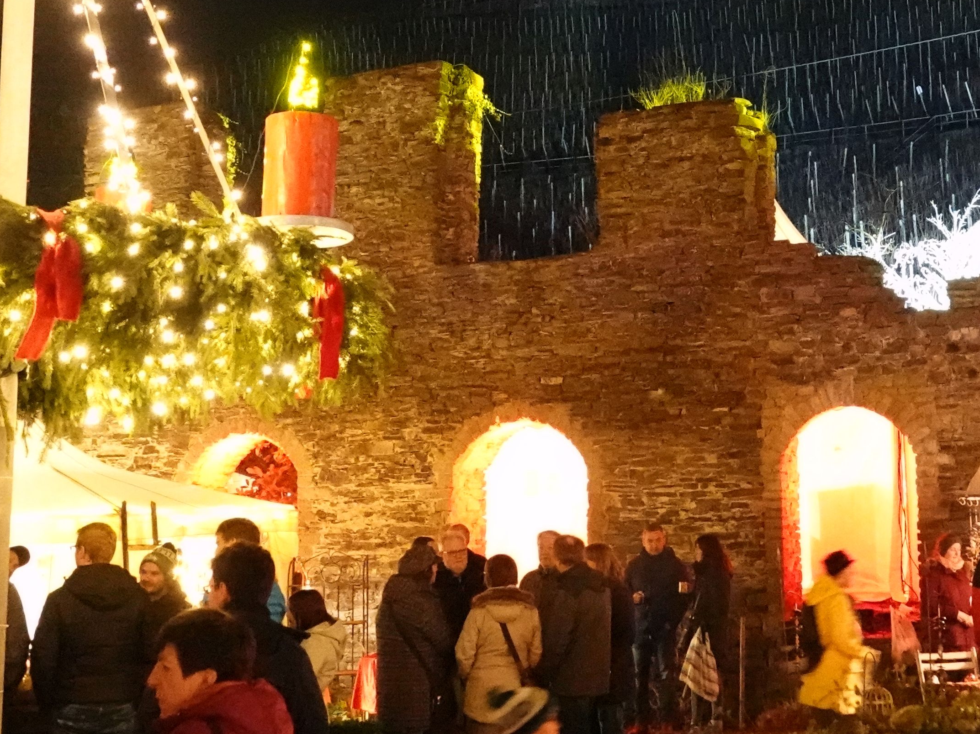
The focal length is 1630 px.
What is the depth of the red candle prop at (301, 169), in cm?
502.3
